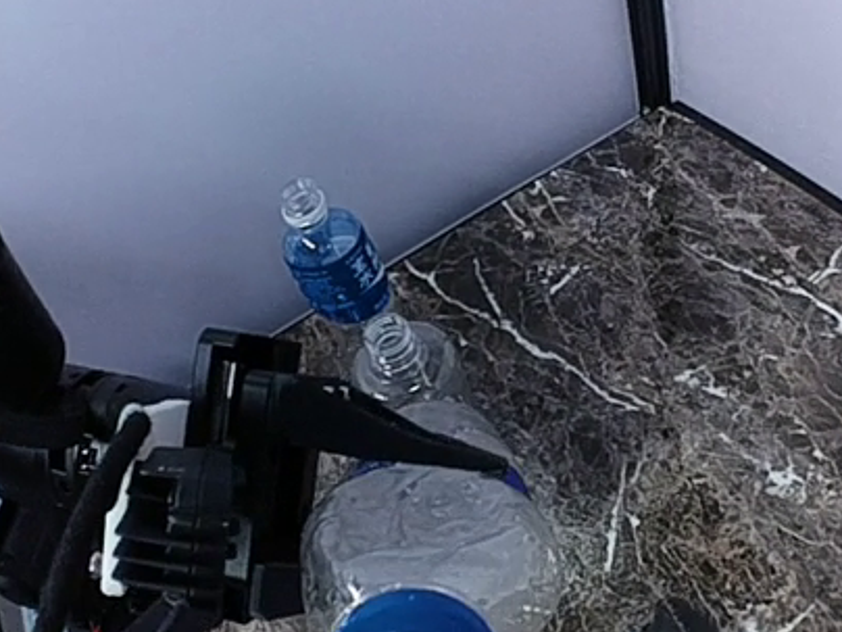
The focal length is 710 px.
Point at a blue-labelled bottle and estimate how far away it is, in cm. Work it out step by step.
Pixel: (330, 255)
Endpoints: (293, 272), (363, 232)
Apparent size = √((363 - 293)² + (272 - 232)²) = 81 px
Physical size ≈ 5.8 cm
Depth = focal length × physical size / apparent size = 710 × 5.8 / 81 = 50.8 cm
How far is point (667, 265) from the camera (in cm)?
61.0
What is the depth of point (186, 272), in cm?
65.0
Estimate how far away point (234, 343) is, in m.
0.218
